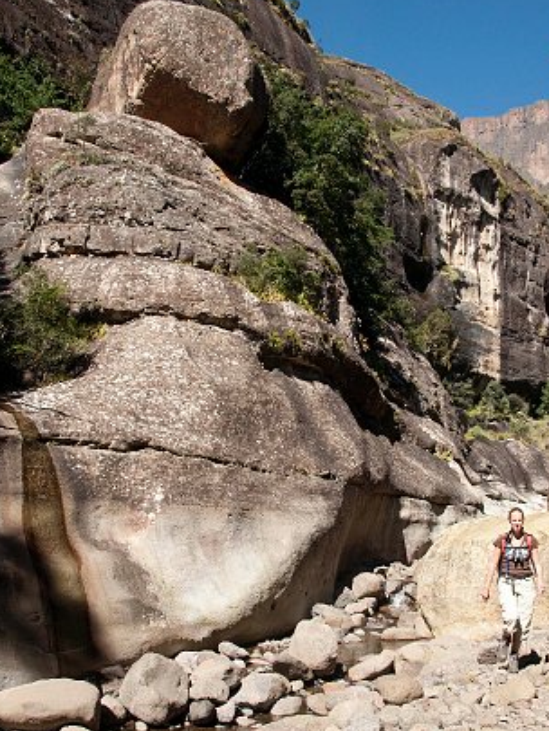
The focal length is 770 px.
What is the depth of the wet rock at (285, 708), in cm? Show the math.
Edge pixels: (270, 712), (304, 707)
Physical size ~ 35.3 cm
Size in the image = sqrt((304 - 270)**2 + (712 - 707)**2) = 34 px
Depth = focal length * physical size / size in the image = 770 * 35.3 / 34 = 799.4 cm
